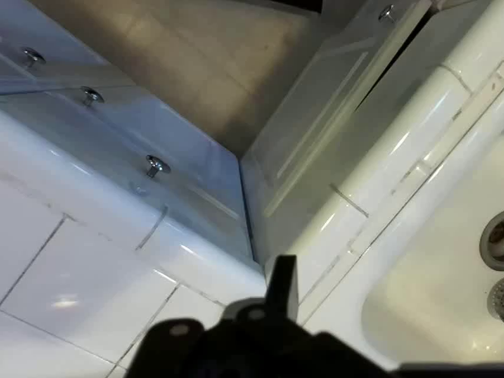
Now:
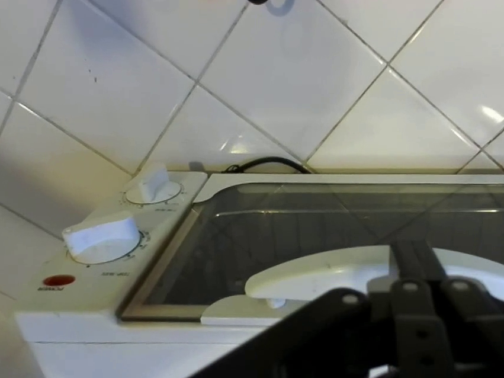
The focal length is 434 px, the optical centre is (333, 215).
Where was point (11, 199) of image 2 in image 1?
out of view
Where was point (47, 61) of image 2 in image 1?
out of view
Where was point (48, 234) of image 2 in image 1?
out of view
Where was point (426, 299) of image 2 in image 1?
on the gripper
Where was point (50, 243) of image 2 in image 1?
out of view
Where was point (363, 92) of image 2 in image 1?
out of view
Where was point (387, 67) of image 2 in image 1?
out of view
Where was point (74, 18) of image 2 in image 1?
out of view
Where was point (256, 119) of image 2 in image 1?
out of view
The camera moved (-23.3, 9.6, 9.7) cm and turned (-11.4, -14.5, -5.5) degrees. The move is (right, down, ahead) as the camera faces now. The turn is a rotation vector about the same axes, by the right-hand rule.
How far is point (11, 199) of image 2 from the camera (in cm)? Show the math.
Match in image 1: out of view, so can't triangulate
Depth by eye ~ 42.2 cm
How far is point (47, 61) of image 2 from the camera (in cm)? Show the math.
Match in image 1: out of view, so can't triangulate
Depth by eye ~ 35.5 cm
